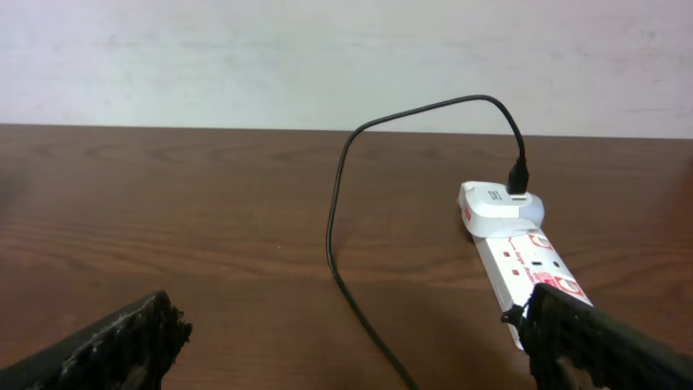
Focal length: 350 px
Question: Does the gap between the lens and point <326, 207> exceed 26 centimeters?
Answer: yes

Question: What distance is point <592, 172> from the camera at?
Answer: That's 46.8 centimeters.

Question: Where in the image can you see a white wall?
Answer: <325, 54>

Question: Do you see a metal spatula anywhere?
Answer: no

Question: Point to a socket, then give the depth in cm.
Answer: <525, 255>, 30.6 centimeters

